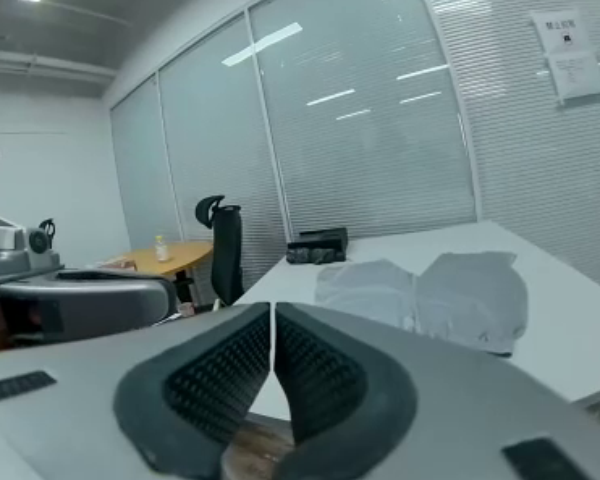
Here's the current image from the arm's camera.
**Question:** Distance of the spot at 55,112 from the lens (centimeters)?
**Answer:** Roughly 157.8 centimeters.

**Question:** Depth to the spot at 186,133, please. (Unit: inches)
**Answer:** Roughly 64.9 inches from the viewpoint.

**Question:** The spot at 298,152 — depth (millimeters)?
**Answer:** I'd say 1356 millimeters.

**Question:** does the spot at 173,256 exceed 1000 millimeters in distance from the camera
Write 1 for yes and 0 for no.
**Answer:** 1

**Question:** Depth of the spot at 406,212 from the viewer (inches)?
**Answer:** It's 48.0 inches away.

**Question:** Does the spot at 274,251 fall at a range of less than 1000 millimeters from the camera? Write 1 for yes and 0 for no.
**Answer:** 0

